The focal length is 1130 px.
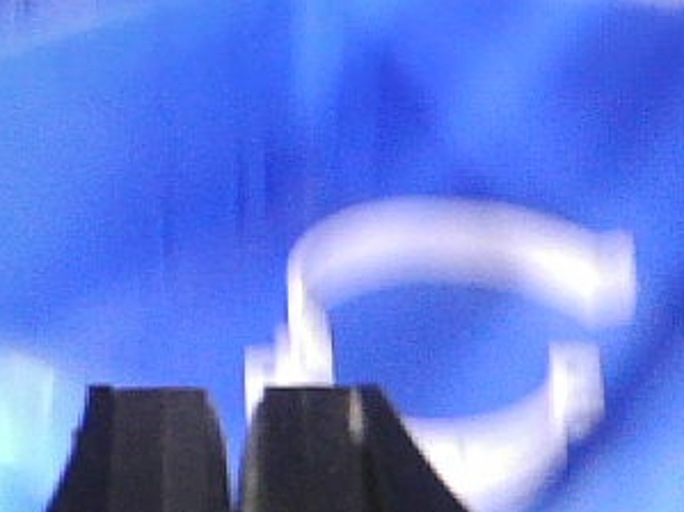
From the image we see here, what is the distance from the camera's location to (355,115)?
648 mm

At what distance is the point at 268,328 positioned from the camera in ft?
1.789

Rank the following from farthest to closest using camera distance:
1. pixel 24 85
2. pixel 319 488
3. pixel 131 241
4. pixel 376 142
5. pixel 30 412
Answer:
pixel 376 142
pixel 131 241
pixel 24 85
pixel 30 412
pixel 319 488

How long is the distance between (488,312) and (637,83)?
0.131m

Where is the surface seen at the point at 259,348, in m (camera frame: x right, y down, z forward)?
(-0.039, 0.043, 0.530)

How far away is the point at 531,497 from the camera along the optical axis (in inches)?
17.46

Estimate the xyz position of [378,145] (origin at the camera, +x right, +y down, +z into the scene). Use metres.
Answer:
(0.021, -0.063, 0.648)

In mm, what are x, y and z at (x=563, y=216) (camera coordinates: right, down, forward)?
(115, -21, 606)

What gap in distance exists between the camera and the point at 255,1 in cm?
60.6

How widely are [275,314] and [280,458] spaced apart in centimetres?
45.4

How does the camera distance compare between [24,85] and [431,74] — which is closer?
[24,85]

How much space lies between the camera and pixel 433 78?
2.008 ft

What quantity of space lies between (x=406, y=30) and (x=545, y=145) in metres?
0.096

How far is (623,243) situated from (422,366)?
13.8 cm

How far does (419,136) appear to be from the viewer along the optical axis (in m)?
0.631

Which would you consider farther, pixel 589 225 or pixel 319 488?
pixel 589 225

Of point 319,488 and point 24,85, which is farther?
point 24,85

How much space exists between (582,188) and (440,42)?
0.105 m

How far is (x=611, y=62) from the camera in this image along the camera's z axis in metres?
0.556

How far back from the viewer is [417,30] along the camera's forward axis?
60.5 cm

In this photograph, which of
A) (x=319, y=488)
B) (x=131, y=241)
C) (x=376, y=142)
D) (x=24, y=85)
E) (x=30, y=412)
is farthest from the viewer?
(x=376, y=142)

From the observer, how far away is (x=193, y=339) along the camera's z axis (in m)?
0.533

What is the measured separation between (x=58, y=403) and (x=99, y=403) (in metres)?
0.121
